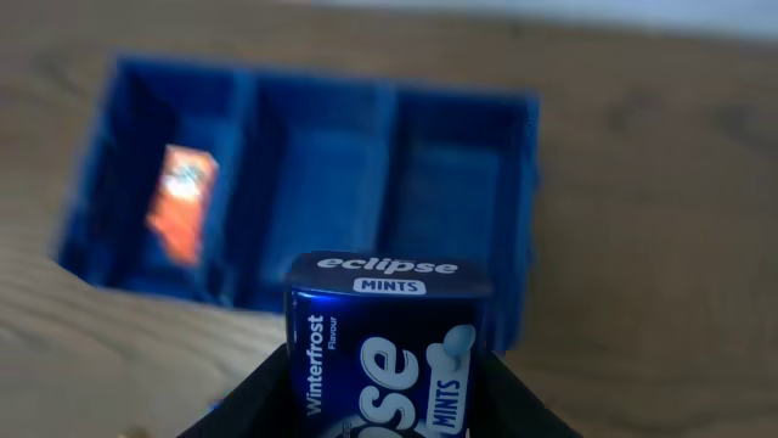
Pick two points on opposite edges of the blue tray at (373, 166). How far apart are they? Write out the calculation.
Physical size ≈ 29.7 cm
Edge pixels: (87, 155), (529, 225)
Size in the image = √((529 - 87)² + (225 - 155)²) = 448 px
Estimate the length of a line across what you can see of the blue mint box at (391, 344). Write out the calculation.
Physical size ≈ 3.5 cm
Edge pixels: (287, 344), (483, 344)
Size in the image = 483 - 287 = 196 px
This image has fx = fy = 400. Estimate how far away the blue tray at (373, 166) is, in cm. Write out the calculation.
Depth = focal length × physical size / size in the image = 400 × 29.7 / 448 = 26.5 cm
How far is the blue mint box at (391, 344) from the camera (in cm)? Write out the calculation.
Depth = focal length × physical size / size in the image = 400 × 3.5 / 196 = 7.1 cm
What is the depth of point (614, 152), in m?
0.34
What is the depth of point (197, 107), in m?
0.33
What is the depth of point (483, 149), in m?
0.33
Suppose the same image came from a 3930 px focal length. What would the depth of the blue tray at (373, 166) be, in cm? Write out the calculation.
Depth = focal length × physical size / size in the image = 3930 × 29.7 / 448 = 260.5 cm
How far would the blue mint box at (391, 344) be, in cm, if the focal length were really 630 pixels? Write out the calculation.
Depth = focal length × physical size / size in the image = 630 × 3.5 / 196 = 11.2 cm
